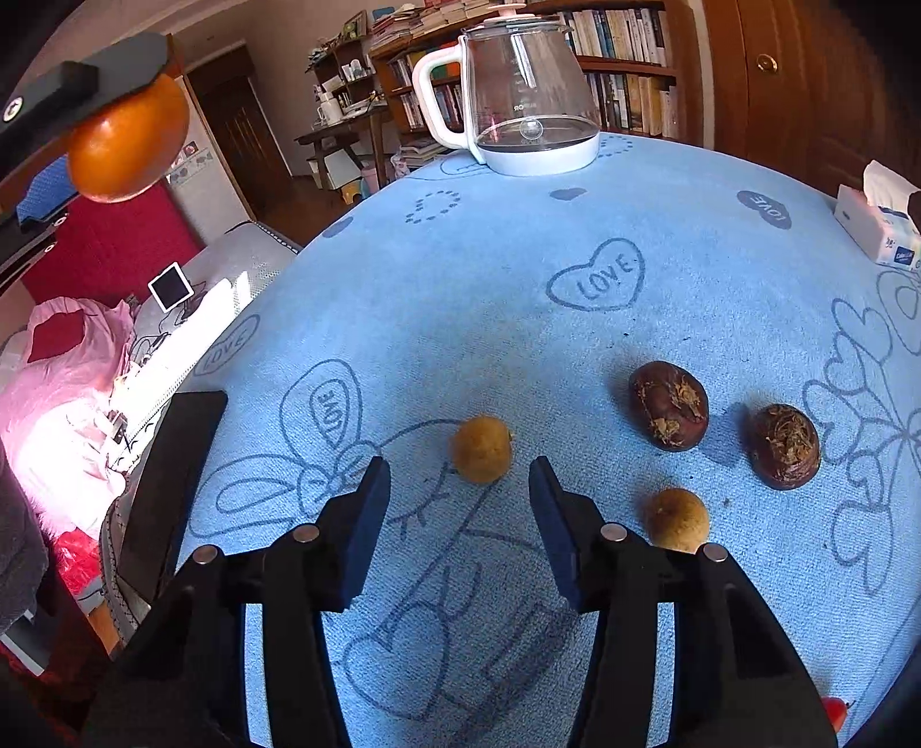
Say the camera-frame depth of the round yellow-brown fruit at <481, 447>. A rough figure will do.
approx. 14 centimetres
